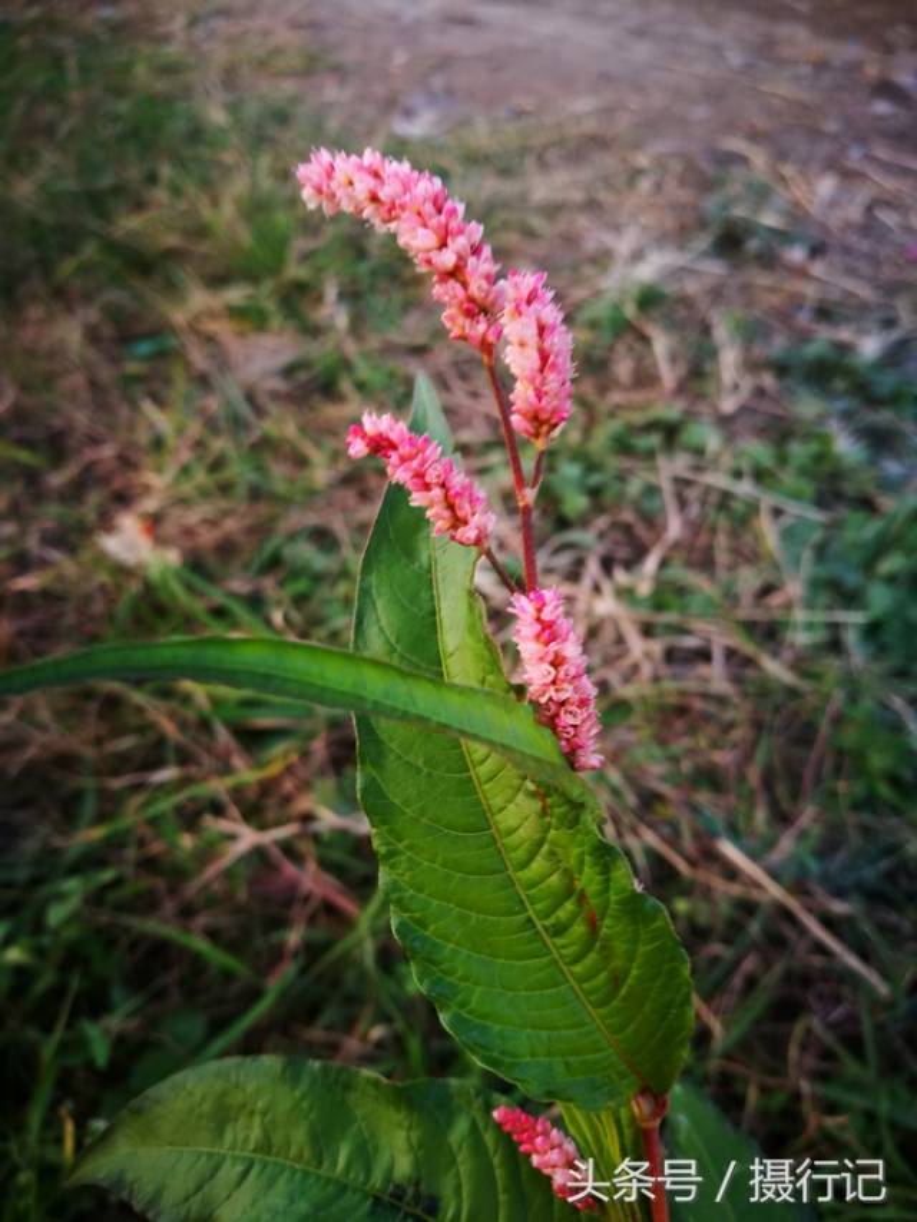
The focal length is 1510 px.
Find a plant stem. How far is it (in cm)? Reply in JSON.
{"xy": [517, 474], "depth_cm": 20.4}
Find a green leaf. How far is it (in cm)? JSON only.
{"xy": [503, 857], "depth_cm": 21.9}
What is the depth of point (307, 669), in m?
0.172
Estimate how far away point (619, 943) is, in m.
0.216
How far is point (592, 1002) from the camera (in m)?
0.220
